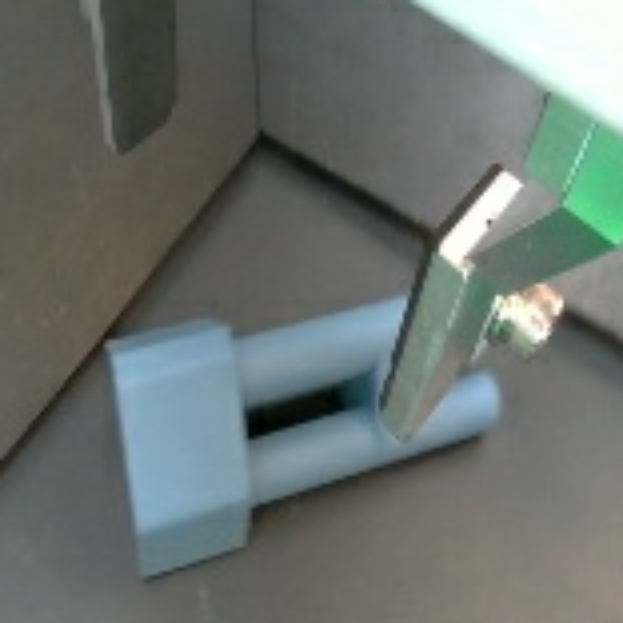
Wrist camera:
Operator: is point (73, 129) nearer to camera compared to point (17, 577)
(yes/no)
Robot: no
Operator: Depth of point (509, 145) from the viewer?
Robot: around 310 mm
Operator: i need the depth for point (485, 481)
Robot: around 264 mm
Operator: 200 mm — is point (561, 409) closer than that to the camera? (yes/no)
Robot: no
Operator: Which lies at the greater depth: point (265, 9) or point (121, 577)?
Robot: point (265, 9)
